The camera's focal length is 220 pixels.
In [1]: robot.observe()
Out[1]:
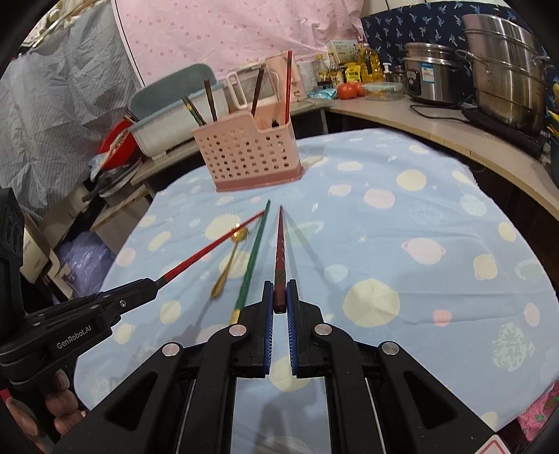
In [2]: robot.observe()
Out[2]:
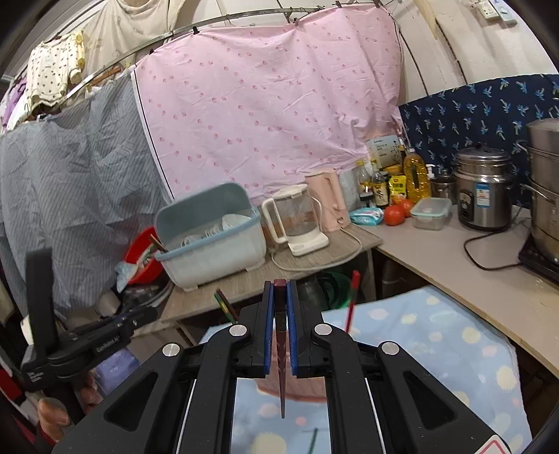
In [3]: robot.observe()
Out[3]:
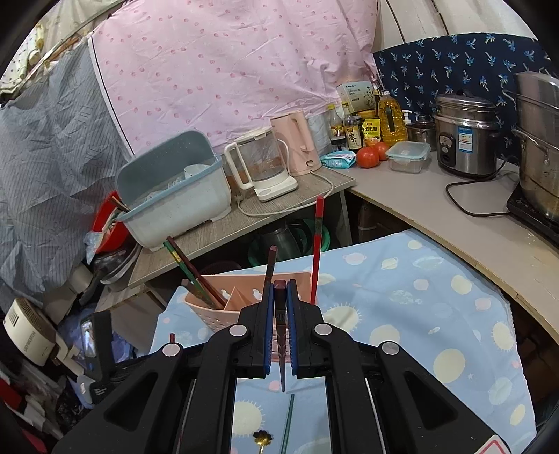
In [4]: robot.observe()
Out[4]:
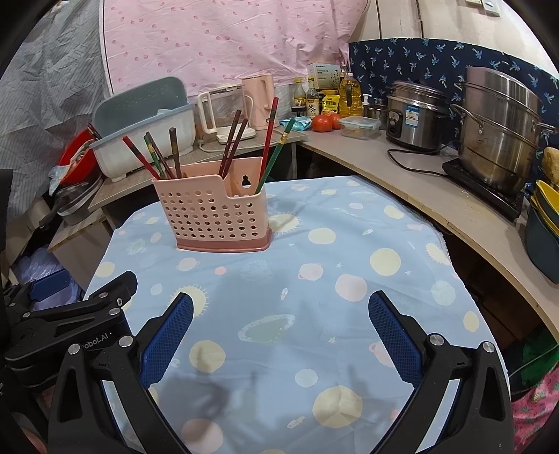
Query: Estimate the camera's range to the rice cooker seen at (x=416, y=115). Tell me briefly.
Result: The rice cooker seen at (x=416, y=115) sits about 56.0 cm away.
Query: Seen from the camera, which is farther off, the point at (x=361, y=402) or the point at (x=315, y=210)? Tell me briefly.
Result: Looks like the point at (x=315, y=210).
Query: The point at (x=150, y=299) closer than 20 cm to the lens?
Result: no
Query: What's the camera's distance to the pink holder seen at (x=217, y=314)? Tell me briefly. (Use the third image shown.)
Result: Its depth is about 26.5 cm.
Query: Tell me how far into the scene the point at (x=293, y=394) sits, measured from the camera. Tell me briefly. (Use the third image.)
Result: Estimated at 25.9 cm.
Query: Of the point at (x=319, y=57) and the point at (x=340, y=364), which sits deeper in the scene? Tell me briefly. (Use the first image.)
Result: The point at (x=319, y=57) is further.
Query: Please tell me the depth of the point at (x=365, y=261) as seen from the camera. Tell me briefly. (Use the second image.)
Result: 77.6 cm, roughly.
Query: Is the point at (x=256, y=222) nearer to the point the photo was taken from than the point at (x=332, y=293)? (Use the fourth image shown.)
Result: no
